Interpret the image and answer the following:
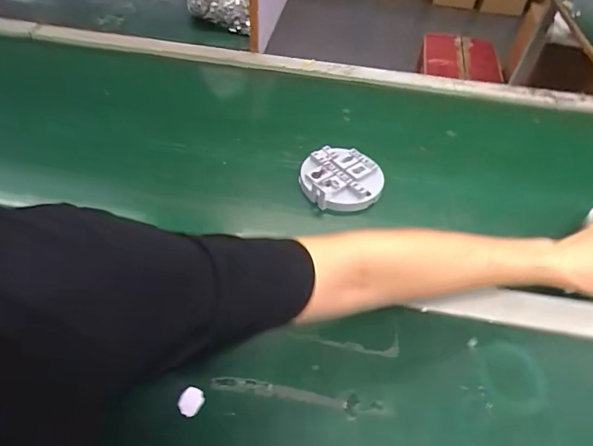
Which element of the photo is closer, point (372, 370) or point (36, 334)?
point (36, 334)

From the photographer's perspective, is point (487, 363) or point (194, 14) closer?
point (487, 363)

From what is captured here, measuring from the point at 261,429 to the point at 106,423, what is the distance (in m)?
0.120

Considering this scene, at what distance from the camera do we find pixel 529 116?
2.125 feet

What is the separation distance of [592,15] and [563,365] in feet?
4.157

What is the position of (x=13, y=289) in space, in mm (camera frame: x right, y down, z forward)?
(-150, 35, 220)

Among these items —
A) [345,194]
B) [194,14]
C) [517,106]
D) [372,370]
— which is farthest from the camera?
[194,14]

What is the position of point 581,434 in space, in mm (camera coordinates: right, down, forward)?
(232, 172, 334)

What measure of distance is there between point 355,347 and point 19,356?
0.256 meters

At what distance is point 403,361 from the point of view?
0.370 meters

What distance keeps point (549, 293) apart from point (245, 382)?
0.319 m

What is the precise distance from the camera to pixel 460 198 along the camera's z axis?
557 mm

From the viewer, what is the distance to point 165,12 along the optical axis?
34.09 inches

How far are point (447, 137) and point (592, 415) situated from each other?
375mm

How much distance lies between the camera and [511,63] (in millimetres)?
1457

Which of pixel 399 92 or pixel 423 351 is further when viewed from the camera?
pixel 399 92

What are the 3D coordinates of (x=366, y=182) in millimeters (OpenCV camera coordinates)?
(87, -50, 509)

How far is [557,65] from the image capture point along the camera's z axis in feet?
4.823

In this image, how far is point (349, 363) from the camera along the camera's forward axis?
0.365m

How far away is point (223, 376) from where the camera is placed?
13.63 inches

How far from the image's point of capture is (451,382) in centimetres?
35.8

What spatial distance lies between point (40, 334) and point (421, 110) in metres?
0.574

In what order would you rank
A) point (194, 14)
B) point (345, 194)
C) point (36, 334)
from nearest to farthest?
1. point (36, 334)
2. point (345, 194)
3. point (194, 14)
